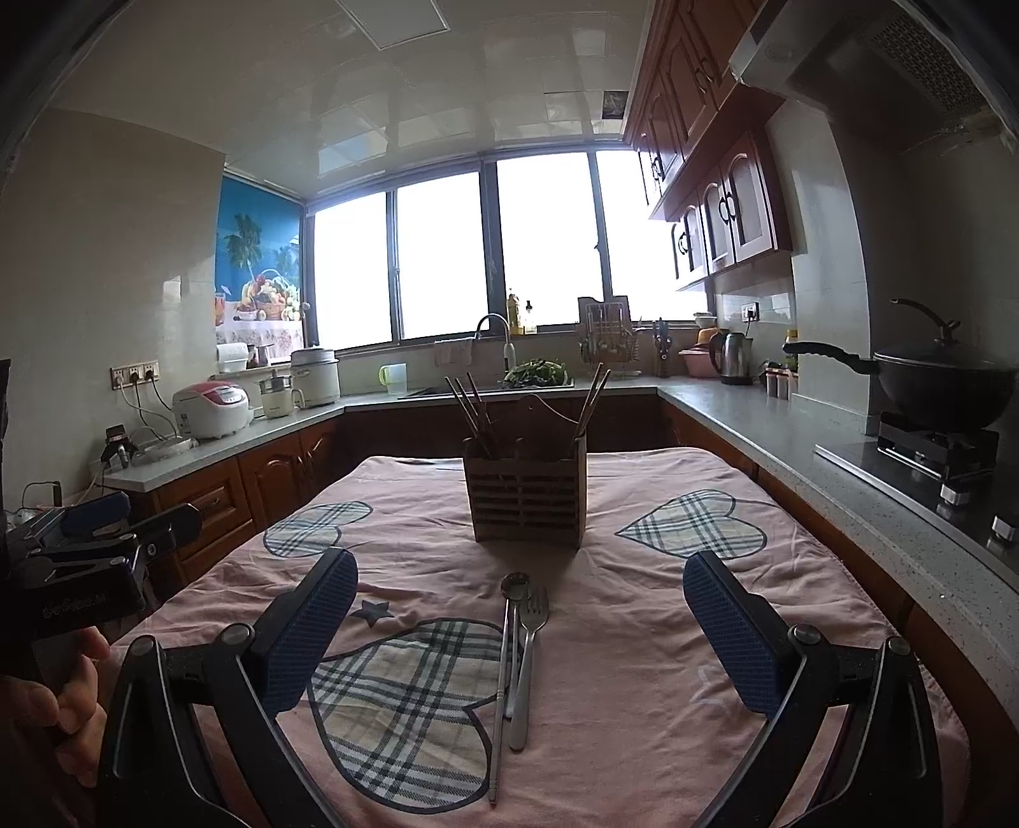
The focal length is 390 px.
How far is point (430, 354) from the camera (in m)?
2.210
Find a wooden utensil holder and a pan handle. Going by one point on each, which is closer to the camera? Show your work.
Wooden utensil holder: pixel (535, 501), depth ≈ 48.1 cm
Pan handle: pixel (801, 349), depth ≈ 56.9 cm
Compare the depths: 48.1 < 56.9
Closer to the camera: wooden utensil holder
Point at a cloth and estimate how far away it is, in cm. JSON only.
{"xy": [642, 725], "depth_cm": 20.6}
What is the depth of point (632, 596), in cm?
35.8
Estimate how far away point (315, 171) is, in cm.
184.1
